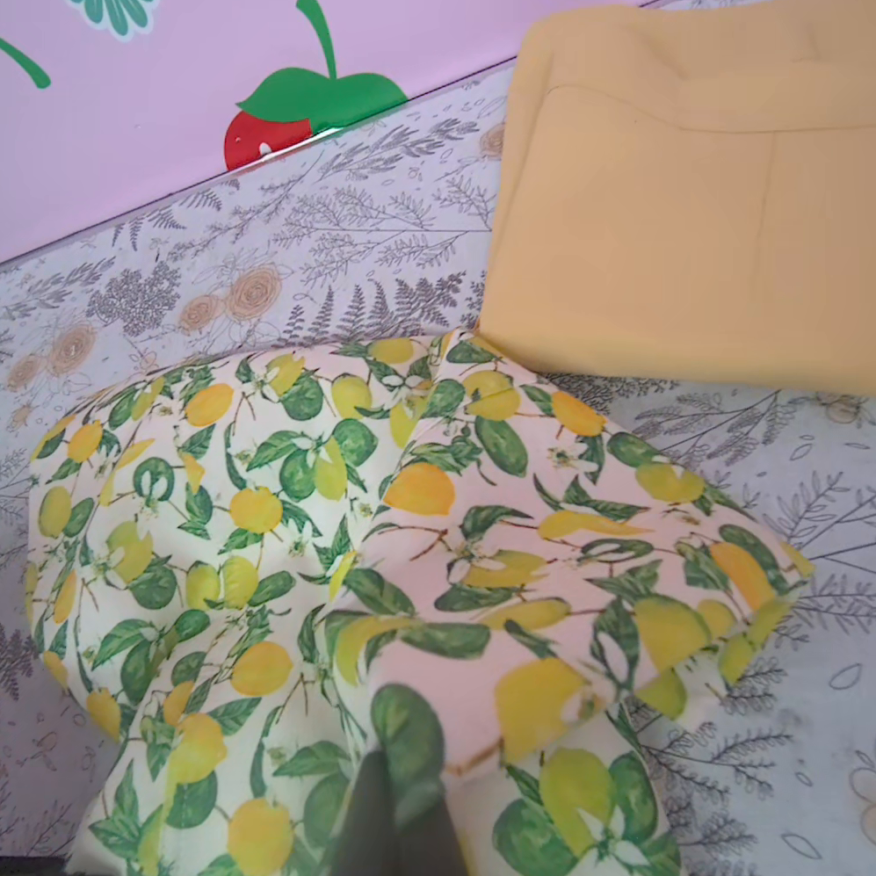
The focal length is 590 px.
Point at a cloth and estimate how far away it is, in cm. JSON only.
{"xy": [430, 481], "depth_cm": 19.9}
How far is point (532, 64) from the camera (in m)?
0.34
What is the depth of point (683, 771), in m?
0.20
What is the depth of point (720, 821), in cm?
19.1
